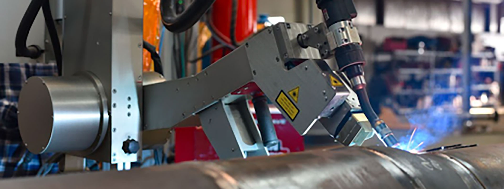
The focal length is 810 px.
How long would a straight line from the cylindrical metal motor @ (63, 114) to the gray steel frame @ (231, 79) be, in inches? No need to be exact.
13in
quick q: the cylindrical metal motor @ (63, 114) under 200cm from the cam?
yes
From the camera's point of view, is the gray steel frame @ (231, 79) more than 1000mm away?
yes
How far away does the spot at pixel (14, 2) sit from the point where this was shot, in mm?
1853mm
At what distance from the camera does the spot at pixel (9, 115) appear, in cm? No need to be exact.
179cm
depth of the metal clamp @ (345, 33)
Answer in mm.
1221mm
